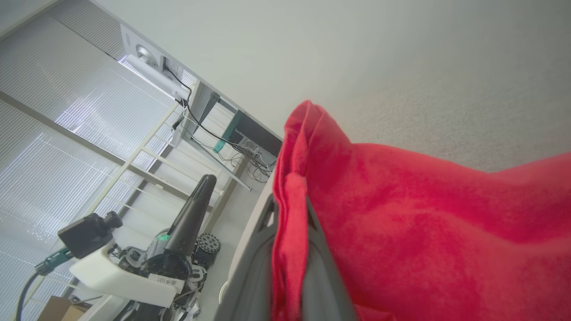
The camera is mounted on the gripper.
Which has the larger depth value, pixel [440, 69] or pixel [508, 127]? Of pixel [440, 69] and pixel [508, 127], the one farther from the camera is pixel [440, 69].
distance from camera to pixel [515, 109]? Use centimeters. Looking through the camera, pixel [515, 109] is about 17.3 centimeters away.
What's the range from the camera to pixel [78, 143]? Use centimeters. Looking through the camera, pixel [78, 143] is about 199.4 centimeters away.
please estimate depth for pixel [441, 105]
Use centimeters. From the viewpoint of this photo, pixel [441, 105] is 24.3 centimeters away.
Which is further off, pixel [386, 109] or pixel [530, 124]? Of pixel [386, 109] and pixel [530, 124], the camera is farther from pixel [386, 109].
